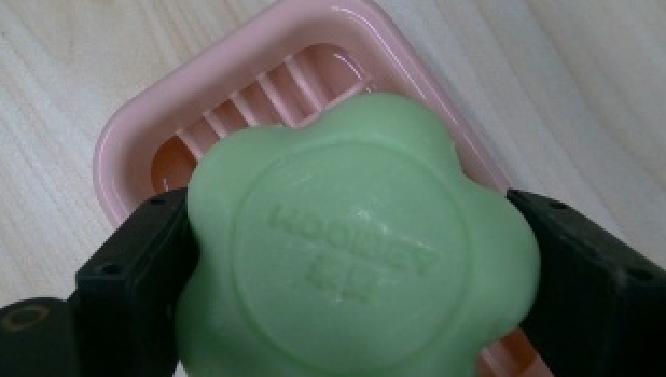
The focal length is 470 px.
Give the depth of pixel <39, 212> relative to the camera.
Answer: 14.4 cm
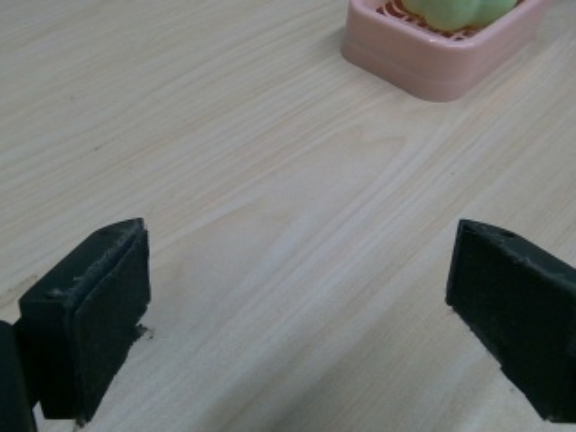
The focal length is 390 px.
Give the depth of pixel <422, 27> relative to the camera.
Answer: 22.5 cm
